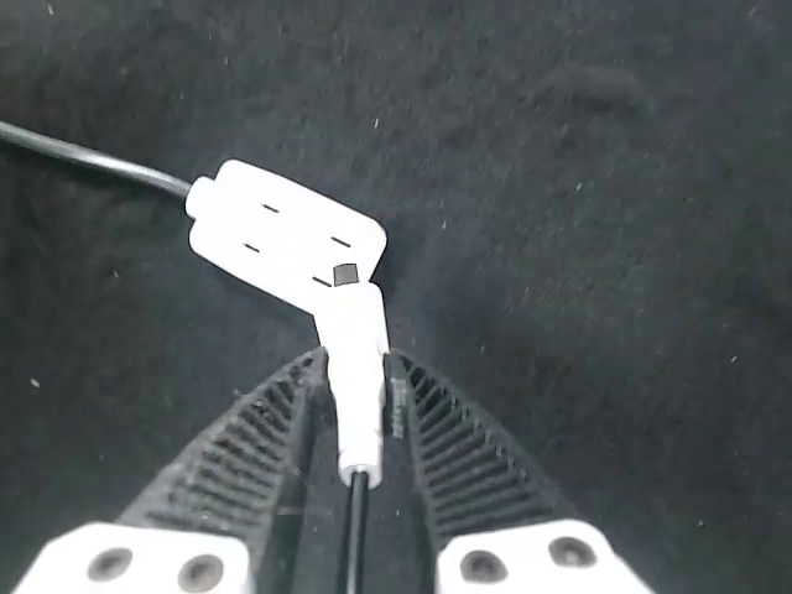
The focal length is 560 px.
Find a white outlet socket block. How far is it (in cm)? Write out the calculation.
Position in the image: (276, 234)
Edges: (255, 286), (302, 187)
Size in the image = √((302 - 255)² + (286 - 187)²) = 110 px
Physical size ≈ 3.0 cm
Depth = focal length · physical size / size in the image = 560 · 3.0 / 110 = 15.3 cm
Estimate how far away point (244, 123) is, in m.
0.173
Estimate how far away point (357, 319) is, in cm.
12.9
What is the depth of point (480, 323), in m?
0.171
